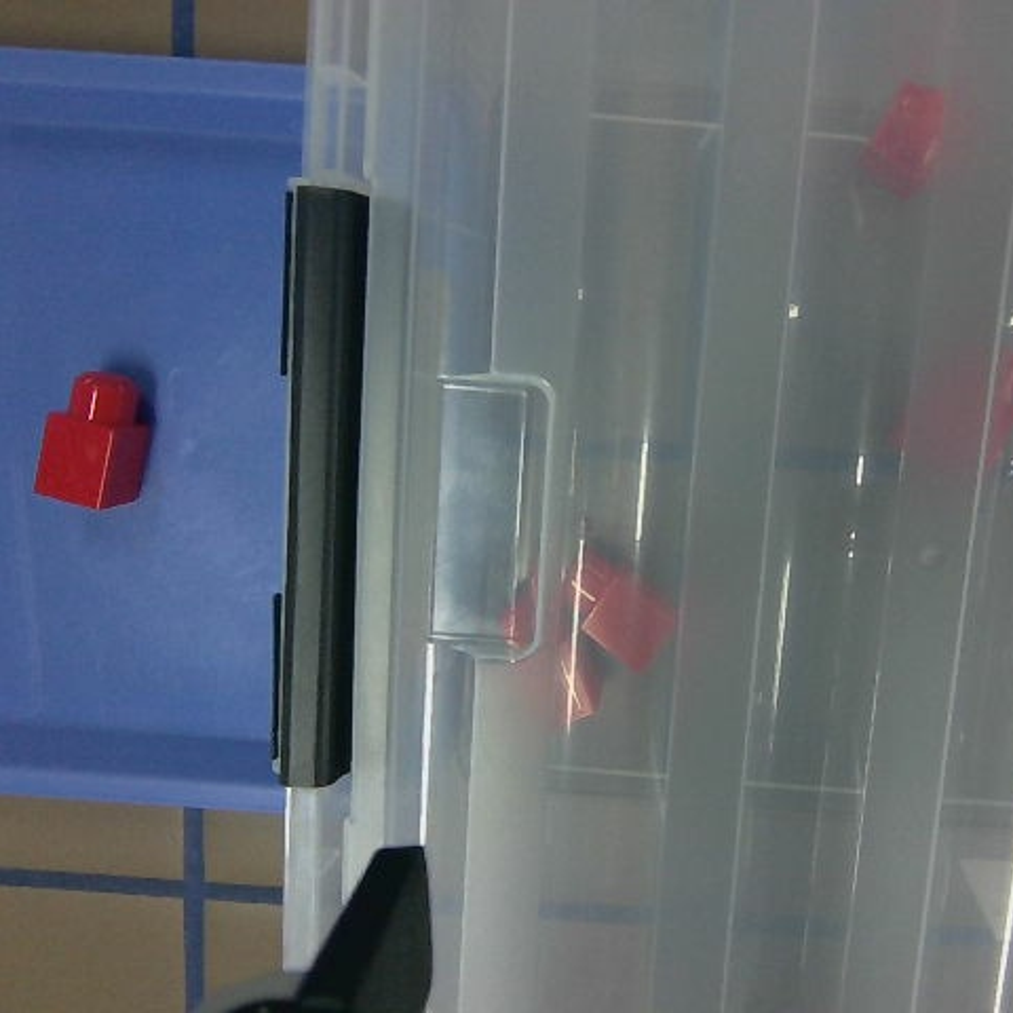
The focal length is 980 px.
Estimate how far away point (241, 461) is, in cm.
45.4
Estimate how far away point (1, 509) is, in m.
0.458
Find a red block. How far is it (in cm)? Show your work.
Pixel: (93, 452)
Opposite edges: (83, 504), (109, 374)
Apparent size = √((109 - 83)² + (504 - 374)²) = 133 px
True size ≈ 5.9 cm
Distance = focal length × true size / apparent size = 980 × 5.9 / 133 = 43.5 cm
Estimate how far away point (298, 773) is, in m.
0.280
